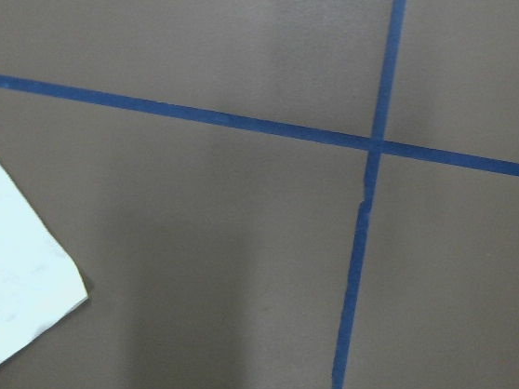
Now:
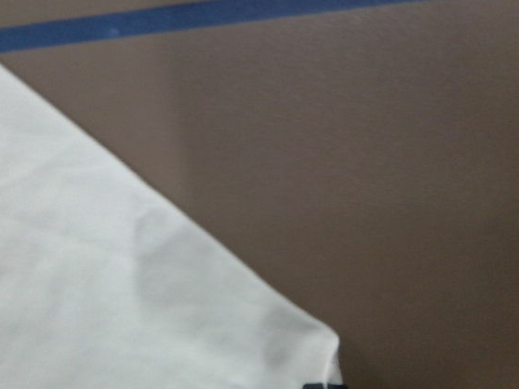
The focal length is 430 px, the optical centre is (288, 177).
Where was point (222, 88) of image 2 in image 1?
[53, 129]
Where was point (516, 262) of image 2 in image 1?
[170, 249]
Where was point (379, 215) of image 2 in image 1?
[112, 210]
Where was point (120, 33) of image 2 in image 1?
[10, 87]
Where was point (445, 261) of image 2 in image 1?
[137, 240]
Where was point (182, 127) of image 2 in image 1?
[28, 142]
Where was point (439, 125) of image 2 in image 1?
[152, 175]
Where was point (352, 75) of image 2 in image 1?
[117, 140]
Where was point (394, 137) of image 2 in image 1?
[129, 175]
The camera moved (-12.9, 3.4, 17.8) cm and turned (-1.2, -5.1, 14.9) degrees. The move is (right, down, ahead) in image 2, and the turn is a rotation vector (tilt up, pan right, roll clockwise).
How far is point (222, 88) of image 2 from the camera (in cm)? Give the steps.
Match in image 1: (53, 129)
Lens distortion: small
With the camera's turn undone = (53, 129) rotated by (1.2, 5.1, -14.9) degrees = (95, 177)
Parallax in x = 95 - 222 = -127 px
Pixels from centre = 95 - 288 = -193 px
Depth = (focal length * move right - pixels from centre * move ahead) / parallax = (430 * (-12.9) - (-193) * 17.8) / (-127) = (-5547 - (-3435.4)) / (-127) = -2111.6 / (-127) = 16.6 cm
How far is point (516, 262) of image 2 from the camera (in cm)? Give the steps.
Match in image 1: (170, 249)
Lens distortion: small
With the camera's turn undone = (170, 249) rotated by (1.2, 5.1, -14.9) degrees = (231, 261)
Parallax in x = 231 - 516 = -285 px
Pixels from centre = 231 - 288 = -57 px
Depth = (focal length * move right - pixels from centre * move ahead) / parallax = (430 * (-12.9) - (-57) * 17.8) / (-285) = (-5547 - (-1014.6)) / (-285) = -4532.4 / (-285) = 15.9 cm
